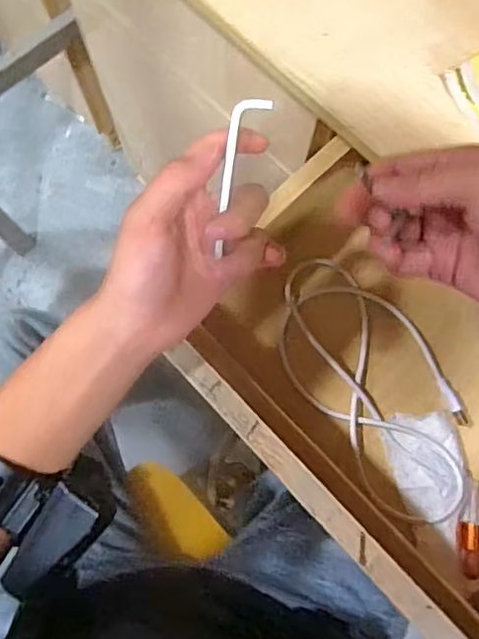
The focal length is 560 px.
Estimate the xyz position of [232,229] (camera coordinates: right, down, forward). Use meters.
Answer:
(-0.004, -0.053, 0.322)

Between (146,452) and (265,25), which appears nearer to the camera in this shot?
(265,25)

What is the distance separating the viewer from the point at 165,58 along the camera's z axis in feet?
1.936

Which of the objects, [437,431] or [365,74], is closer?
[365,74]

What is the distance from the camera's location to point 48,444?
0.322 meters

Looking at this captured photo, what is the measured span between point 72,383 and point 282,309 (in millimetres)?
225

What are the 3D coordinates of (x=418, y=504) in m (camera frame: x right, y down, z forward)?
(0.141, 0.144, 0.456)

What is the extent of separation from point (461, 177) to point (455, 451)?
0.883 feet

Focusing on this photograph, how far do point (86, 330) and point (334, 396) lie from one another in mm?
241

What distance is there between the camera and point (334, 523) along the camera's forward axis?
1.140 feet

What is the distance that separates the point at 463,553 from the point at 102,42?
693 millimetres

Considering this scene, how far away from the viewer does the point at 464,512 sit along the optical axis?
1.472 feet

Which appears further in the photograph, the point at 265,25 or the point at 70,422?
the point at 265,25

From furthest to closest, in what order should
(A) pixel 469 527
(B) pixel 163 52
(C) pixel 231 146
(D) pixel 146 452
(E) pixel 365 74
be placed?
(D) pixel 146 452 → (B) pixel 163 52 → (A) pixel 469 527 → (E) pixel 365 74 → (C) pixel 231 146

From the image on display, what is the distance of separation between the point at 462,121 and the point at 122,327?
0.259 meters

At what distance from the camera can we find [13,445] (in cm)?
31.7

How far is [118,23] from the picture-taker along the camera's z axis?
0.616 m

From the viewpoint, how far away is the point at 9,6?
0.922 meters

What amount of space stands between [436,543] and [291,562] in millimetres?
172

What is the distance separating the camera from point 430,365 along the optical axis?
47.7 centimetres

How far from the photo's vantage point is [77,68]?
2.918 feet

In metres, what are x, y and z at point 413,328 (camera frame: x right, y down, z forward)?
(0.149, 0.006, 0.481)

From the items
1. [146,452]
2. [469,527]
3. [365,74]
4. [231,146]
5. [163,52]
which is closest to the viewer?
[231,146]
